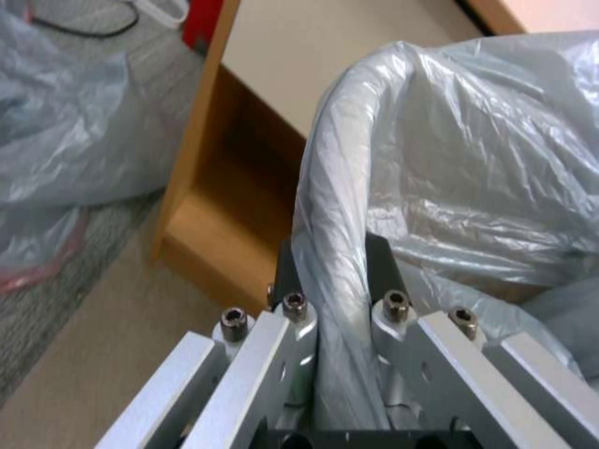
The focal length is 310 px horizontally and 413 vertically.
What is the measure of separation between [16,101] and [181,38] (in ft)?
1.57

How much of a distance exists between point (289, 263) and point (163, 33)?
31.06 inches

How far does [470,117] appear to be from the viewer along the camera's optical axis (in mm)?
128

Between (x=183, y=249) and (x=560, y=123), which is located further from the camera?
(x=183, y=249)

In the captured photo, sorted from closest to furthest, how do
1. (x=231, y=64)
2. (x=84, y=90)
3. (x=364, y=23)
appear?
(x=364, y=23) → (x=231, y=64) → (x=84, y=90)

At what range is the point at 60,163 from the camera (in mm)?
341

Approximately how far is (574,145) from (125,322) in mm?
452

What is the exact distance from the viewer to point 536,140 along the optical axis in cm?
13.4

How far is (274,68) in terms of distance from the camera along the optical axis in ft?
0.93

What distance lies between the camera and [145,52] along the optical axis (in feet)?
2.18

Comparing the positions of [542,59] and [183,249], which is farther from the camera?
[183,249]

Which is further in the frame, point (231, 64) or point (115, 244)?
point (115, 244)

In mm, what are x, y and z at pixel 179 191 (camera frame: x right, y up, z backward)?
(-153, 31, -388)

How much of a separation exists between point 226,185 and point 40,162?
0.794ft

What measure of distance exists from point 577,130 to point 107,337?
0.46m

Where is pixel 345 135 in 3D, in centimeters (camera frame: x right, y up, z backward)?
(1.4, 2.1, -9.6)

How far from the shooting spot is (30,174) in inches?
12.89

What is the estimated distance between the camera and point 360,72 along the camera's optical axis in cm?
10.6

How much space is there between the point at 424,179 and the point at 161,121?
0.43 metres

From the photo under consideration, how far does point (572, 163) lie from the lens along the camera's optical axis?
0.457 feet

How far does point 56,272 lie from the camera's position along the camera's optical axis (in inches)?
14.53

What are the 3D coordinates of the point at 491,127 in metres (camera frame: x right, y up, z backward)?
(0.083, 0.031, -0.131)

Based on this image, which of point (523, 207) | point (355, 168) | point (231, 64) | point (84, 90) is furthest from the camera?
point (84, 90)
